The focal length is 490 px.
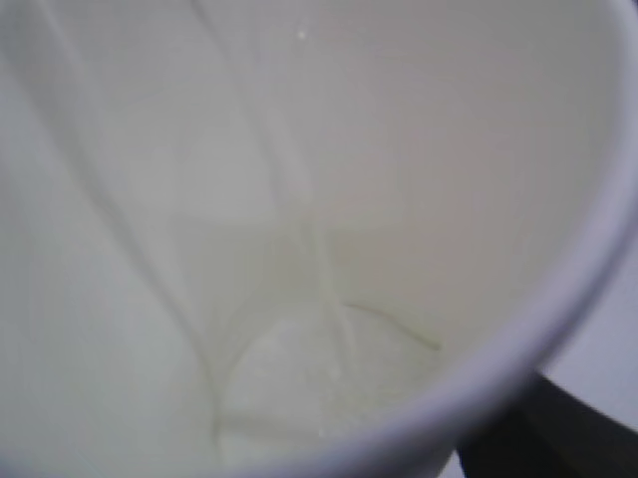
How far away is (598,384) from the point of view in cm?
26.6
